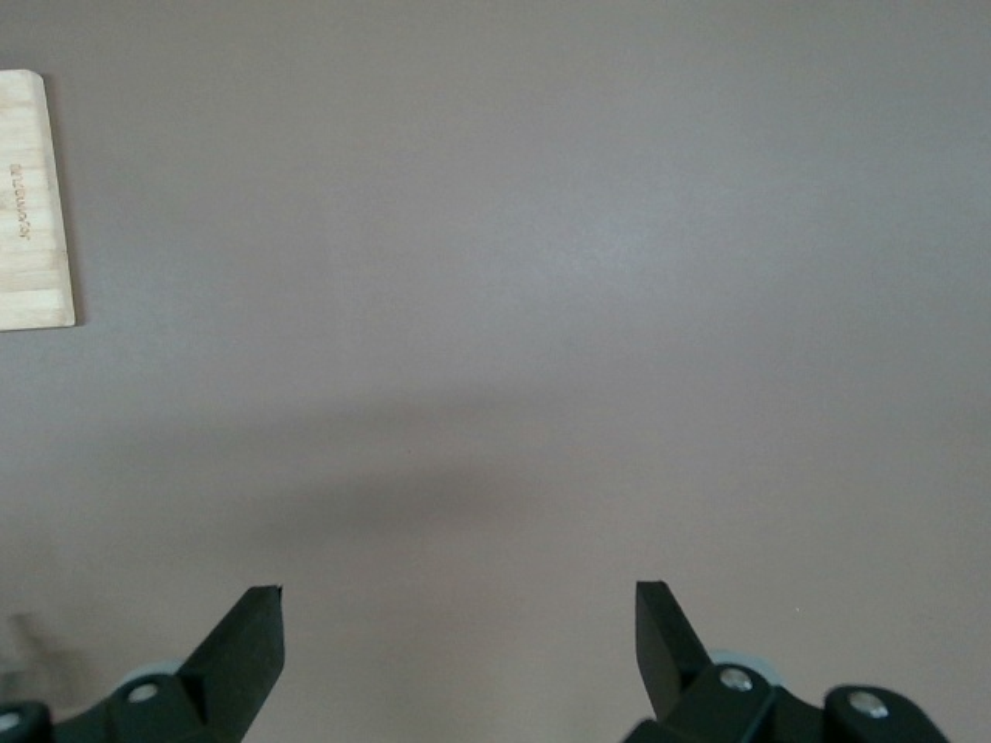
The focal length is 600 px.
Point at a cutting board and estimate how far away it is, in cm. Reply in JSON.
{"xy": [36, 290], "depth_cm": 57.1}
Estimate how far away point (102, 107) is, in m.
0.566
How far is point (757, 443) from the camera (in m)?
0.583
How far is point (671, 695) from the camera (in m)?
0.122
